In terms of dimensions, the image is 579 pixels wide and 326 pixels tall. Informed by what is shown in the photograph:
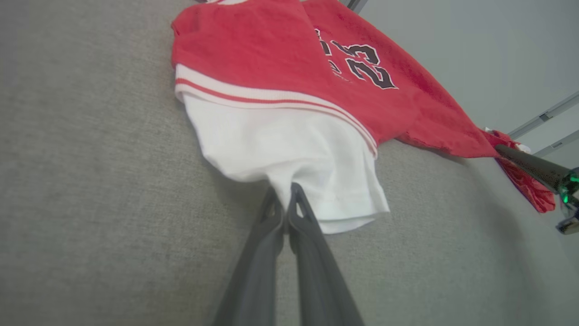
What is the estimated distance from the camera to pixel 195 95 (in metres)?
0.128

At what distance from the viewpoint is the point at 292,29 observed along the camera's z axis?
18.0cm

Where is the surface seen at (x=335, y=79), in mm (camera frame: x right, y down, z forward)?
(40, -82, 192)

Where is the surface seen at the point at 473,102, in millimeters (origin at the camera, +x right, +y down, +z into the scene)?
(702, -275, 824)

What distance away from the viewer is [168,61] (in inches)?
5.57

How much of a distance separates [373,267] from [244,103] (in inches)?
5.43

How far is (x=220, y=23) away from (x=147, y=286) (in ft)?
0.522

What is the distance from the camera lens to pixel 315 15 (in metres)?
0.305

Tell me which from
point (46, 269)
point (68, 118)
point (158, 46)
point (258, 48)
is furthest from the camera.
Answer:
point (258, 48)

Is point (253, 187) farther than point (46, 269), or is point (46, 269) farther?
point (253, 187)

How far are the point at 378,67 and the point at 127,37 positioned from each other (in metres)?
0.286

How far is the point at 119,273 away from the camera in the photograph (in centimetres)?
8.4

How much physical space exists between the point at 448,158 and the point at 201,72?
29.9 cm

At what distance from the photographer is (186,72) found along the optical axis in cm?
12.7

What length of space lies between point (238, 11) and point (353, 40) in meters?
0.211

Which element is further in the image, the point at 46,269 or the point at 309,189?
the point at 309,189

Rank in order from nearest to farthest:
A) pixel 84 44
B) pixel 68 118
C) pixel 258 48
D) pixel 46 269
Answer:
1. pixel 46 269
2. pixel 68 118
3. pixel 84 44
4. pixel 258 48

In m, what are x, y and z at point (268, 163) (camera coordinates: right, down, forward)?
(-0.012, -0.006, 0.123)

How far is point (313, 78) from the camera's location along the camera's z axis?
177 mm

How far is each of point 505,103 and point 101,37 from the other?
1200 millimetres

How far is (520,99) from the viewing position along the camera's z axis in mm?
811

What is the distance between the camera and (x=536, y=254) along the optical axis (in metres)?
0.297

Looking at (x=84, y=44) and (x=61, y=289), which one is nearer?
(x=61, y=289)
